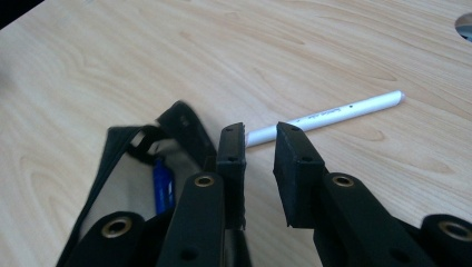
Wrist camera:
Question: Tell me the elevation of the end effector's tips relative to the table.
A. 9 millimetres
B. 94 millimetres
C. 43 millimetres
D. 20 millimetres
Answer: B. 94 millimetres

